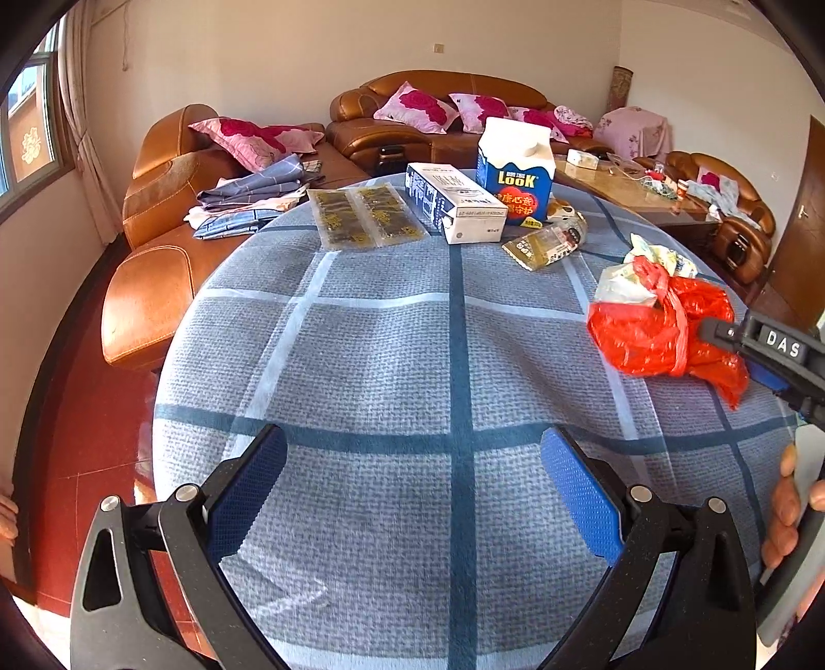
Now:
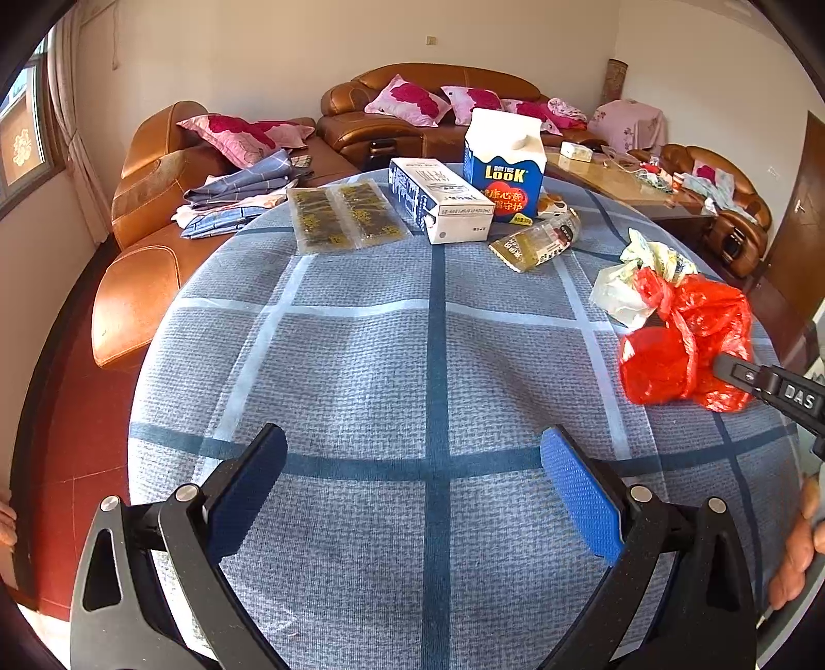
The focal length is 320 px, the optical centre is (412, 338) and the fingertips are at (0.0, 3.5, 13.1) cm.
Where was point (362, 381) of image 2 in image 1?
[389, 364]
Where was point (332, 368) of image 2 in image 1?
[360, 353]
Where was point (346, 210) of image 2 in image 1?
[366, 210]
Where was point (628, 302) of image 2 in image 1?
[630, 296]
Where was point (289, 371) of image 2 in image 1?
[319, 355]
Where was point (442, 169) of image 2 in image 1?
[457, 174]
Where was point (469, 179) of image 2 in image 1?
[483, 184]
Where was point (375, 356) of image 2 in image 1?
[400, 342]
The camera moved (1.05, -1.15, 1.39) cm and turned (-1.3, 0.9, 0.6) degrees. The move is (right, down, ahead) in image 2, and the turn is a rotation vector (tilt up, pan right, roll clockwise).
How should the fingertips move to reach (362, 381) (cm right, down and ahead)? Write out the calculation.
Match in image 1: (389, 364)
Lens distortion: small
With the camera's turn undone = (389, 364) rotated by (1.3, -0.9, -0.6) degrees = (384, 357)
Shift in y = 357 - 381 = -24 px
Pixels from centre = 357 - 338 = 19 px
Depth = (focal length * move down - pixels from centre * move ahead) / shift = (320 * (-1.15) - 19 * 1.39) / (-24) = (-368 - 26.41) / (-24) = -394.41 / (-24) = 16.4 cm
Right of the camera = (x - centre x) * depth / focal length = (362 - 412) * 16.4 / 320 = -2.6 cm
Down from the camera = (y - centre y) * depth / focal length = (381 - 338) * 16.4 / 320 = 2.2 cm
Offset = (right, down, depth) - fingertips = (-2.6, 2.2, 16.4) - (0.0, 3.5, 13.1) = (-2.6, -1.3, 3.3) cm
Would the fingertips close on that exact spot? no
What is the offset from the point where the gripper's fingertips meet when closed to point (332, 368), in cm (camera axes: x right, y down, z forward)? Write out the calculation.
Match in image 1: (360, 353)
Lens distortion: small
With the camera's turn undone = (360, 353) rotated by (1.3, -0.9, -0.6) degrees = (355, 346)
Shift in x = 355 - 332 = 23 px
Pixels from centre = 355 - 412 = -57 px
Depth = (focal length * move right - pixels from centre * move ahead) / shift = (320 * 1.05 - (-57) * 1.39) / 23 = (336 - (-79.23)) / 23 = 415.23 / 23 = 18.1 cm
Right of the camera ≈ -4.7 cm
Down from the camera ≈ 1.7 cm
Offset = (right, down, depth) - fingertips = (-4.7, 1.7, 18.1) - (0.0, 3.5, 13.1) = (-4.7, -1.8, 5.0) cm
Would the fingertips close on that exact spot? no
